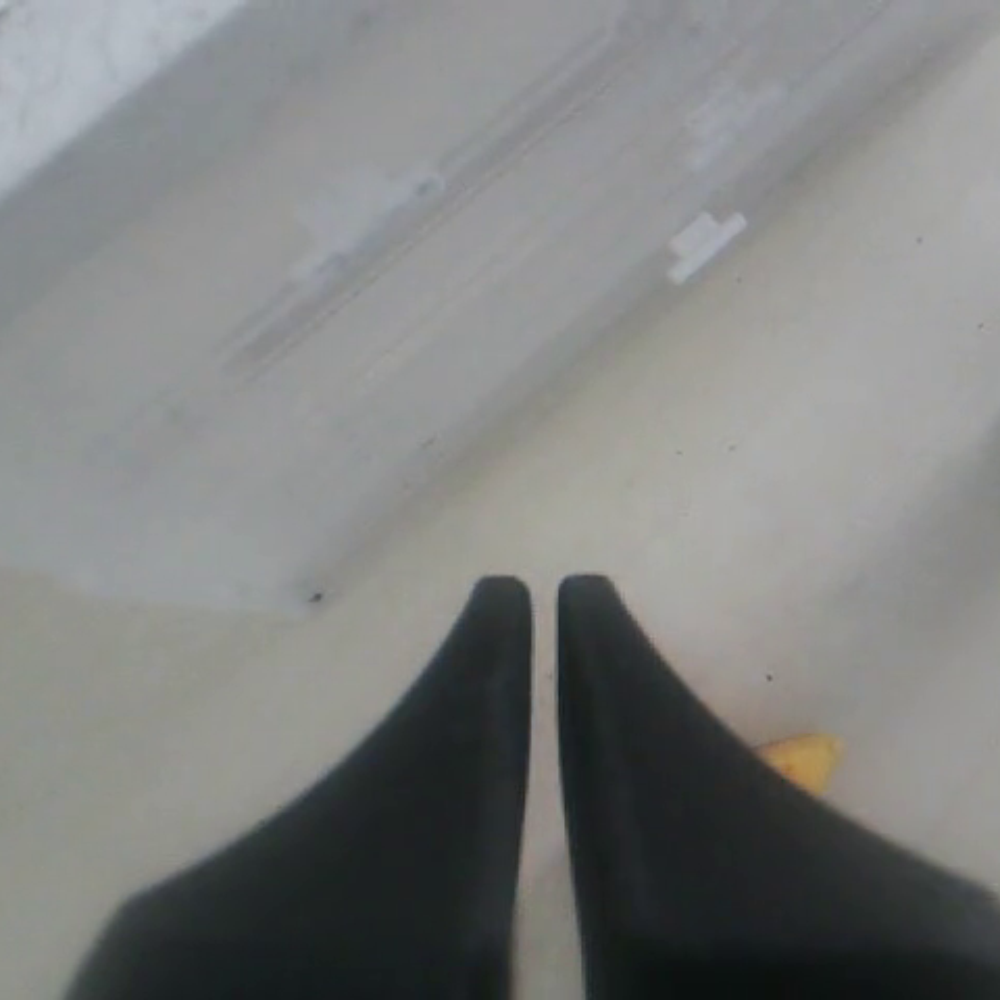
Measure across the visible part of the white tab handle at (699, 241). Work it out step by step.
Actual size: about 3.1 cm
Edge pixels: (667, 270), (733, 212)
Size in the image = sqrt((733 - 667)^2 + (270 - 212)^2) = 88 px
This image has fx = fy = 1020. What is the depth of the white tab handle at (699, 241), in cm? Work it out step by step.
Distance from the camera = focal length * actual size / size in the image = 1020 * 3.1 / 88 = 35.9 cm
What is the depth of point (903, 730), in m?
0.315
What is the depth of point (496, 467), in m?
0.350
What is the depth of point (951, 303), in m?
0.345
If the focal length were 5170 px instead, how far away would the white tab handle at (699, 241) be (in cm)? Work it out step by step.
Distance from the camera = focal length * actual size / size in the image = 5170 * 3.1 / 88 = 182.1 cm
